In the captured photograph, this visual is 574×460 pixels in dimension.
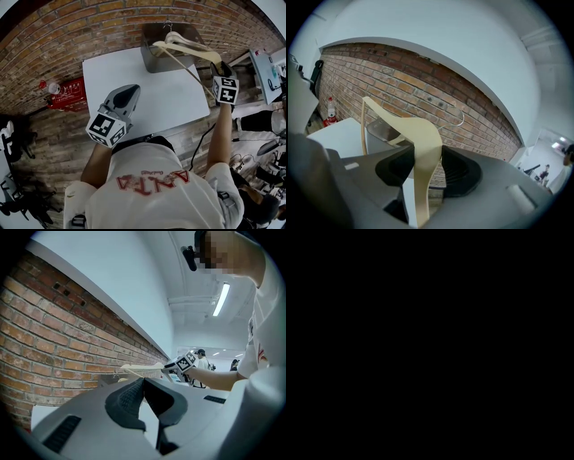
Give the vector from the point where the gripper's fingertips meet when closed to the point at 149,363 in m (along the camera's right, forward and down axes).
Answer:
(0.118, 1.043, 0.269)

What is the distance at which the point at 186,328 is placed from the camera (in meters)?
2.712

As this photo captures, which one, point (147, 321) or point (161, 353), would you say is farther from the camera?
point (161, 353)

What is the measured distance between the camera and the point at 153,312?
0.779 metres

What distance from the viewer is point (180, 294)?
154.4 cm

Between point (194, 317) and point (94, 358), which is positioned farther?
point (194, 317)

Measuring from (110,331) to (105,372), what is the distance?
314mm

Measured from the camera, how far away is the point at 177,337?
2.863 m

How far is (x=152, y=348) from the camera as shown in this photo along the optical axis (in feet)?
3.899

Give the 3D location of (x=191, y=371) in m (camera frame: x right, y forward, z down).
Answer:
(0.240, 0.282, 0.129)

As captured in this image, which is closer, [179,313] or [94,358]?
[94,358]

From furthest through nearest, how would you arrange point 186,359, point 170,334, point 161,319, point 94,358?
1. point 170,334
2. point 161,319
3. point 94,358
4. point 186,359

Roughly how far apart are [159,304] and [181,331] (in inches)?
94.20

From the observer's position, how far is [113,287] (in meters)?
0.294

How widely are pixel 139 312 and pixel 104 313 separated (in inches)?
10.91

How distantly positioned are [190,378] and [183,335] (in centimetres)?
297.1

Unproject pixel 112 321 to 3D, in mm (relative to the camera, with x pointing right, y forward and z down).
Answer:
(-234, 481, -183)

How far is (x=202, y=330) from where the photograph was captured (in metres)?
2.319

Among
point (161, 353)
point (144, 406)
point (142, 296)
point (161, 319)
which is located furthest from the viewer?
point (161, 353)

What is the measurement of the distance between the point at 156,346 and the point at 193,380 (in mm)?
834

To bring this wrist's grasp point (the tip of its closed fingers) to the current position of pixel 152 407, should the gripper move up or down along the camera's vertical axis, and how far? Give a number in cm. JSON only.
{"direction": "down", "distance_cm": 4.0}

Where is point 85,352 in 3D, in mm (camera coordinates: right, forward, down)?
(-341, 332, 46)

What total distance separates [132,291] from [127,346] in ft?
1.585

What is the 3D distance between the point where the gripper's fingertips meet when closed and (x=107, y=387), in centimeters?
6.6

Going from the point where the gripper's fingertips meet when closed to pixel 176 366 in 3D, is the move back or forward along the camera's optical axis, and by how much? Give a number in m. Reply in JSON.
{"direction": "forward", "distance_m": 0.223}

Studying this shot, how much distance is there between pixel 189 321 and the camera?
2.474 m

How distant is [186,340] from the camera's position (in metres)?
2.636
